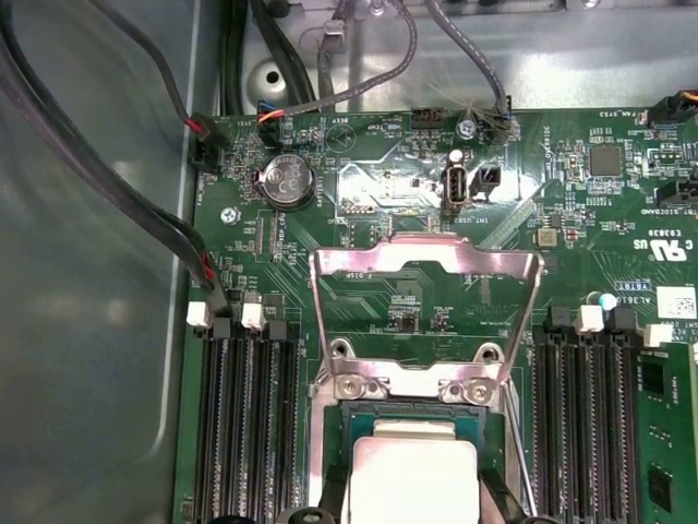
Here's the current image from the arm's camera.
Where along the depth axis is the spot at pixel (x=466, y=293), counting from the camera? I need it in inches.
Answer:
The camera is 6.4 in from the spot at pixel (x=466, y=293).
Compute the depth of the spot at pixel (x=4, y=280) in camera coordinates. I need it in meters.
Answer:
Roughly 0.095 m.
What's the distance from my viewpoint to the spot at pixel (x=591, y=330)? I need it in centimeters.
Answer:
14.2 cm or so.
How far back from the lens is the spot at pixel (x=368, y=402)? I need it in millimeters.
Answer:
Maybe 158 mm.
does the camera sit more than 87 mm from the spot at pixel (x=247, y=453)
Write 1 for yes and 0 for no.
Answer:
1
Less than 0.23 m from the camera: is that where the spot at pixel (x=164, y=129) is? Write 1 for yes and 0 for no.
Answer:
1
